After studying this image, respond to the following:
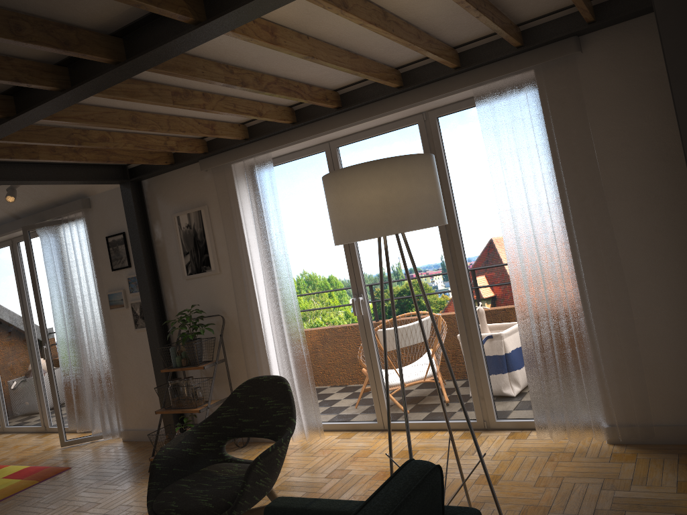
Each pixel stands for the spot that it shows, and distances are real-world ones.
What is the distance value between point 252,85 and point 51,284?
3791 mm

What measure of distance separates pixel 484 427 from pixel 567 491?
44.2 inches

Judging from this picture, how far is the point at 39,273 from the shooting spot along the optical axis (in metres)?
5.97

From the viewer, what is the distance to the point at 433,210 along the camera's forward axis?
2223 millimetres

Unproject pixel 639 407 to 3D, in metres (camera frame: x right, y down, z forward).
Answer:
(1.66, 0.98, 3.32)

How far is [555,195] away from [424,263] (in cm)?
110

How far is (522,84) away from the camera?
3.57 meters

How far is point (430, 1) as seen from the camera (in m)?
2.82

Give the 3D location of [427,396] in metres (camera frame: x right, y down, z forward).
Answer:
(0.61, 1.20, 4.33)

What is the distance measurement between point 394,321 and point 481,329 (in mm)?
1979

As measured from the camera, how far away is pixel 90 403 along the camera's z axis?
228 inches

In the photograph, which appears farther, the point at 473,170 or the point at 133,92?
the point at 473,170

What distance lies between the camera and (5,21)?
2.11 m

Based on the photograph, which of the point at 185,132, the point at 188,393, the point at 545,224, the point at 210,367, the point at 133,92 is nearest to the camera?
the point at 133,92

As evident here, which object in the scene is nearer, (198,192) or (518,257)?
(518,257)

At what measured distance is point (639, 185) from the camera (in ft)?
10.9

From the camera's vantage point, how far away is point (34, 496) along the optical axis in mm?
4562

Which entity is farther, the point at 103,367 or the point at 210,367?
the point at 103,367

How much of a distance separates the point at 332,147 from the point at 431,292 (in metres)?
1.33

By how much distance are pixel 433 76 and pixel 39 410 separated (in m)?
5.90

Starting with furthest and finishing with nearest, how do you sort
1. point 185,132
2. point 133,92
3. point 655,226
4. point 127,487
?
point 127,487 → point 185,132 → point 655,226 → point 133,92

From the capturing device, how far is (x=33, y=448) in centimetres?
614

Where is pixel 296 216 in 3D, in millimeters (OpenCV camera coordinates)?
(-376, -129, 4793)
